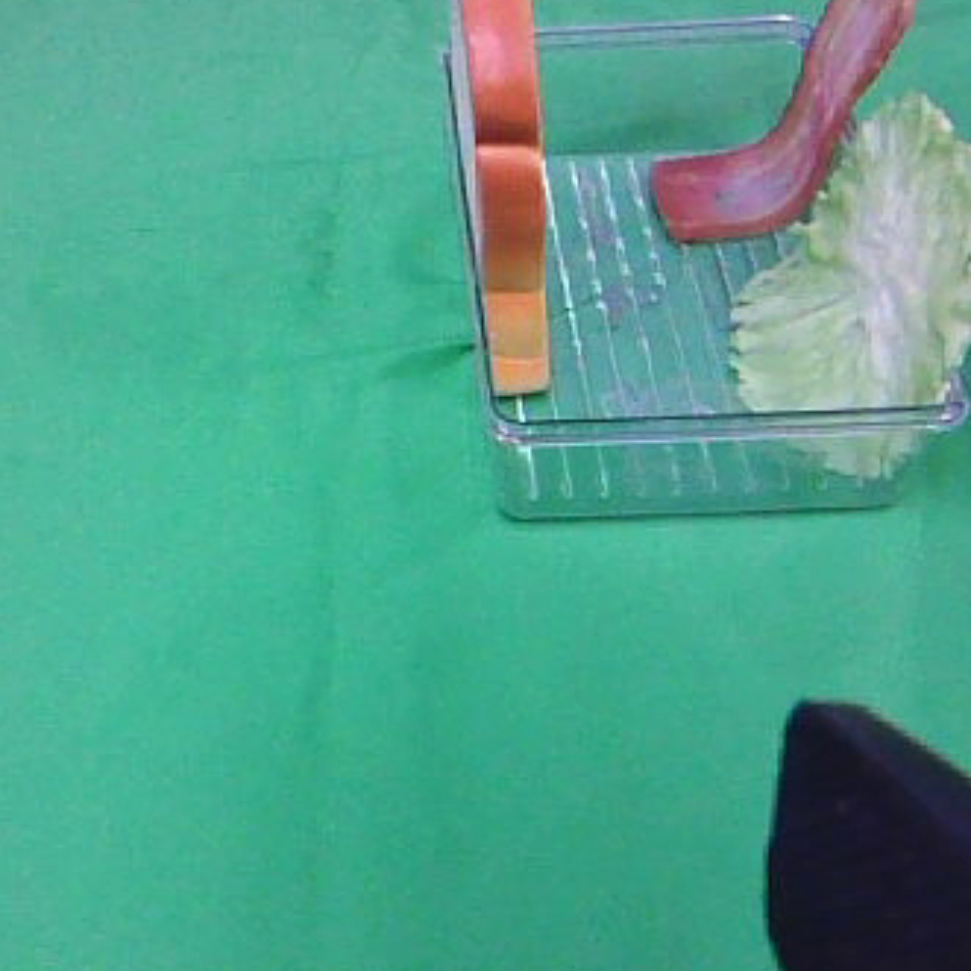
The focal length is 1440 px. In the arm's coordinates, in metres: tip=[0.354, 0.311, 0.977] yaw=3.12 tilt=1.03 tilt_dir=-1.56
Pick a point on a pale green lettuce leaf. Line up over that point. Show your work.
Pale green lettuce leaf: pixel (866, 312)
Where the gripper would land: below the image
Gap right in the image ≈ 0.170 m
Gap up in the image ≈ 0.266 m
Image right, in the arm's axes = (cos(yaw), sin(yaw)) = (cos(3.12), sin(3.12)) = (-1.000, 0.022)
Image up, in the arm's axes = (-sin(yaw), cos(yaw)) = (-0.022, -1.000)
Move = gap right · image right + gap up · image up = 0.170 · (-1.000, 0.022) + 0.266 · (-0.022, -1.000) = (-0.176, -0.262) m
New position = tip + move = (0.354, 0.311) + (-0.176, -0.262) = (0.178, 0.049) m
Length of the move = √((-0.176)² + (-0.262)²) = 0.316 m
Lined up already (within 0.02 m)? 0.316 ≥ 0.02, so no
